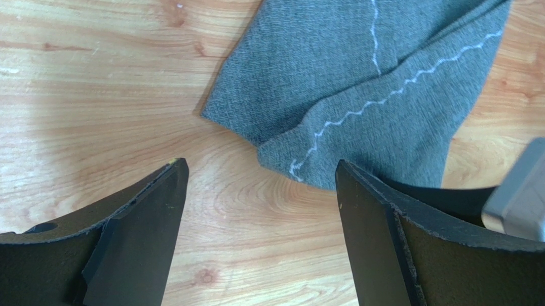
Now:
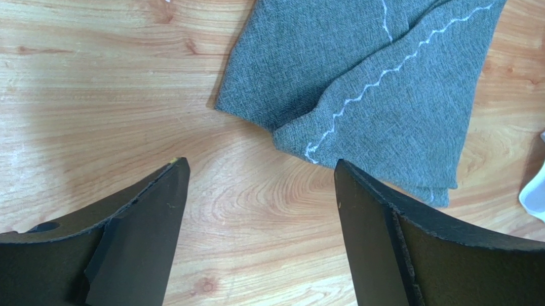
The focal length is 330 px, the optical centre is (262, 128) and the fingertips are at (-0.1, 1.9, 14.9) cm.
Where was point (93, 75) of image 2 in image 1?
[109, 71]
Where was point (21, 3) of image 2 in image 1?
[48, 4]
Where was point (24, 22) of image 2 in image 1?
[50, 21]
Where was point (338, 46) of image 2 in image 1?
[328, 72]
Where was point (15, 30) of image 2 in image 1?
[42, 28]
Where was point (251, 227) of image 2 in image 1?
[250, 222]
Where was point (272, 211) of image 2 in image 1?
[271, 208]
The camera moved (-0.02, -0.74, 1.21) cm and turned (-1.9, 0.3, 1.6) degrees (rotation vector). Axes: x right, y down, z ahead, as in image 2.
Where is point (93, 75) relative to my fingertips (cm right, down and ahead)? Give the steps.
Same point in image 1: (109, 71)
Lens distortion: small
Corrected for the turn = (109, 71) rotated by (1.9, -0.3, -1.6) degrees = (104, 64)
Disparity in x = 104 - 93 = 11 px
Pixels from centre = 104 - 262 = -158 px
Depth = (focal length * move right - pixels from centre * move ahead) / disparity = (330 * (-0.02) - (-158) * 1.21) / 11 = (-6.6 - (-191.18)) / 11 = 184.58 / 11 = 16.8 cm
Right of the camera = (x - centre x) * depth / focal length = (93 - 262) * 16.8 / 330 = -8.6 cm
Down from the camera = (y - centre y) * depth / focal length = (75 - 128) * 16.8 / 330 = -2.7 cm
From the fingertips = (right, down, depth) - fingertips = (-8.6, -2.7, 16.8) - (-0.1, 1.9, 14.9) = (-8.5, -4.6, 1.9) cm
Between the fingers? no
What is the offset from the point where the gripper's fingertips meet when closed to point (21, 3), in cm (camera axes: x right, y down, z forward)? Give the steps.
Same point in image 1: (48, 4)
Lens distortion: small
Corrected for the turn = (48, 4) rotated by (1.9, -0.3, -1.6) degrees = (39, -3)
Disparity in x = 39 - 21 = 18 px
Pixels from centre = 39 - 262 = -223 px
Depth = (focal length * move right - pixels from centre * move ahead) / disparity = (330 * (-0.02) - (-223) * 1.21) / 18 = (-6.6 - (-269.83)) / 18 = 263.23 / 18 = 14.6 cm
Right of the camera ≈ -10.9 cm
Down from the camera ≈ -5.6 cm
From the fingertips = (right, down, depth) - fingertips = (-10.9, -5.6, 14.6) - (-0.1, 1.9, 14.9) = (-10.8, -7.5, -0.3) cm
Between the fingers? no
